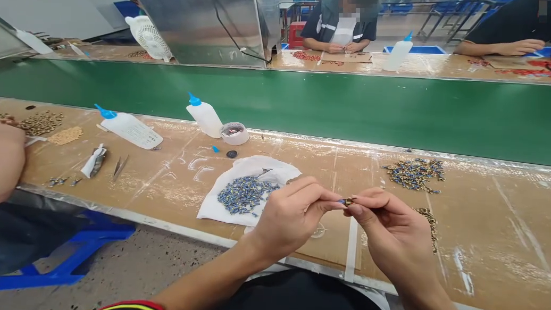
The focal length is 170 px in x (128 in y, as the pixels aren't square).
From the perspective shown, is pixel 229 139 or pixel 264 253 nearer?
pixel 264 253

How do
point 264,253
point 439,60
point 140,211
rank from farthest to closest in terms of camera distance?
point 439,60 → point 140,211 → point 264,253

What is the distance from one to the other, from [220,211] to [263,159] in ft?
0.64

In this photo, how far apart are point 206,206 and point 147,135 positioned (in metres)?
0.36

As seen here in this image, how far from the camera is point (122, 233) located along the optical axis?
1159mm

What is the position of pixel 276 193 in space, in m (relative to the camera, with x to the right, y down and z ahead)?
(0.001, 0.056, 0.192)

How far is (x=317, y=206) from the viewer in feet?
0.65

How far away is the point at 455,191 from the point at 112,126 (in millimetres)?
927

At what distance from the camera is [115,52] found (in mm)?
1300

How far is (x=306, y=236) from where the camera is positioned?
0.606ft

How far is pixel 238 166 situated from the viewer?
47.0cm

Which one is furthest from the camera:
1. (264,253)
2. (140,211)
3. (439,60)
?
(439,60)

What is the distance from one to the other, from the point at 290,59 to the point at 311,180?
1172 millimetres

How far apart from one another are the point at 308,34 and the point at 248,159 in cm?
124.9

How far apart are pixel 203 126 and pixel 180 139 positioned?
0.471ft

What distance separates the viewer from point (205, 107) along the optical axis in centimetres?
47.9

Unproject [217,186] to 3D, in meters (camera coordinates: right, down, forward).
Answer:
(-0.152, 0.109, 0.457)

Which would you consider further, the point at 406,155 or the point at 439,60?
the point at 439,60

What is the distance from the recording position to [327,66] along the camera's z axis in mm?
923

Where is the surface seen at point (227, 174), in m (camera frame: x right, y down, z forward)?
(-0.129, 0.069, 0.468)

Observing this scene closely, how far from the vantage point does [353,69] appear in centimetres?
87.5

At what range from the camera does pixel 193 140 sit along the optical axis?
23.23 inches

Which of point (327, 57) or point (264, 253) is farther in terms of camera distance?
point (327, 57)
